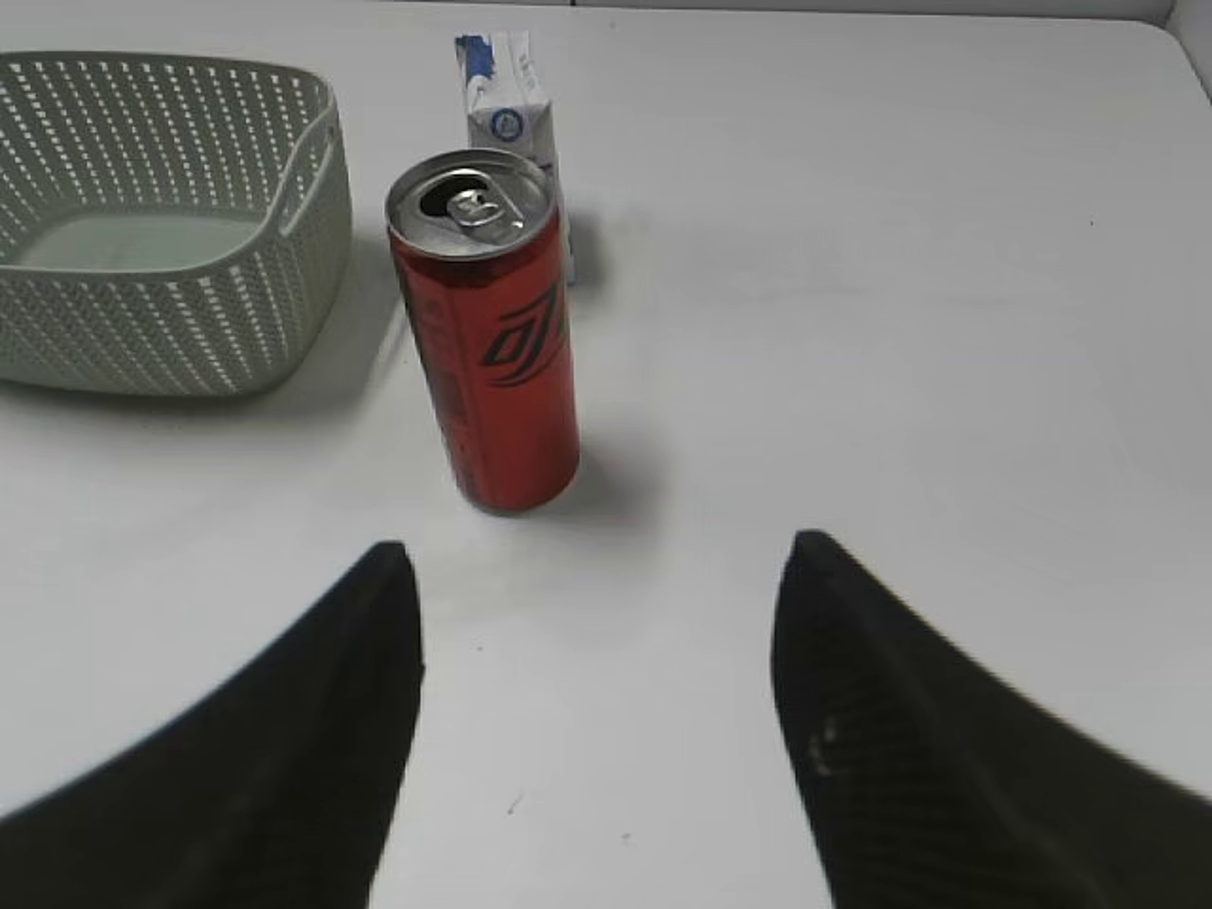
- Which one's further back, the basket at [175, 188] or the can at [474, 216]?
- the basket
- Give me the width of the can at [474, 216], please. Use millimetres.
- 50 mm
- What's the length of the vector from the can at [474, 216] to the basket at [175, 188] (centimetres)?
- 30.4 cm
